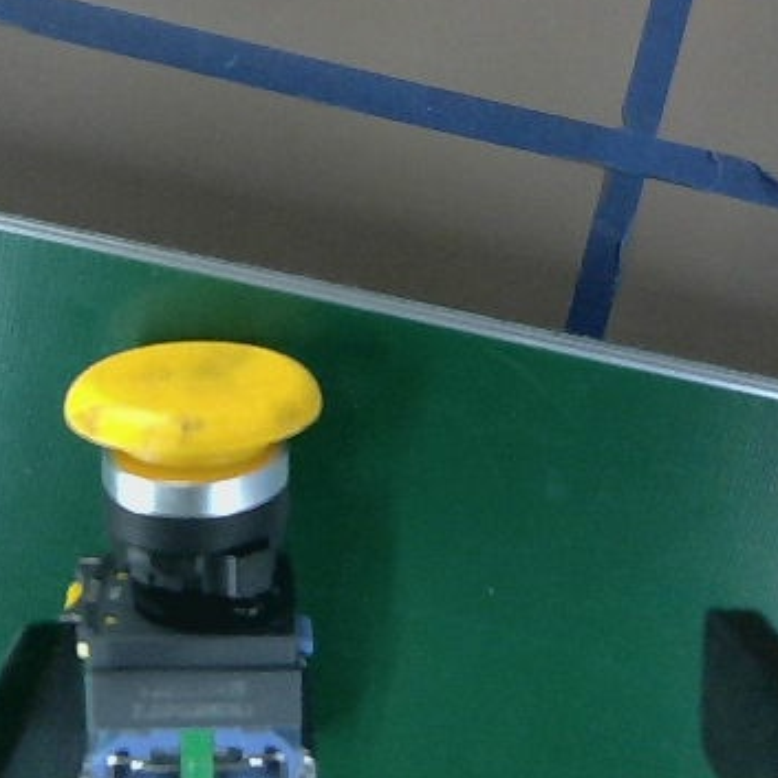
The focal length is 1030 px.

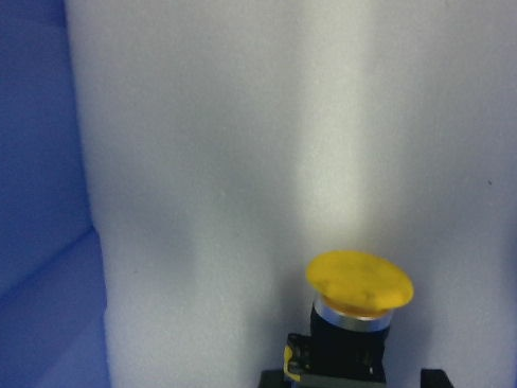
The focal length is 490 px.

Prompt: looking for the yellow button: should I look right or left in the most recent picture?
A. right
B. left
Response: A.

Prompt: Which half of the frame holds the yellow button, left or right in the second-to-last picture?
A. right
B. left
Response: B.

